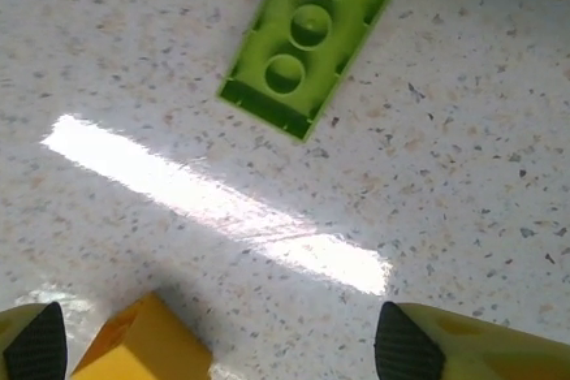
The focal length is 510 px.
> In 'from the camera, the loose orange-yellow lego at pixel column 143, row 370 is on the ___ of the flat green lego at pixel column 318, row 17', which option is incorrect, right or left?
Right
> Tap the loose orange-yellow lego at pixel column 143, row 370 on its left side, camera view. Does the loose orange-yellow lego at pixel column 143, row 370 end up farther or closer, relative to the flat green lego at pixel column 318, row 17?
Closer
> If a horizontal line sweeps up the photo from its bottom edge, which would it touch first, the flat green lego at pixel column 318, row 17 or the loose orange-yellow lego at pixel column 143, row 370?
The loose orange-yellow lego
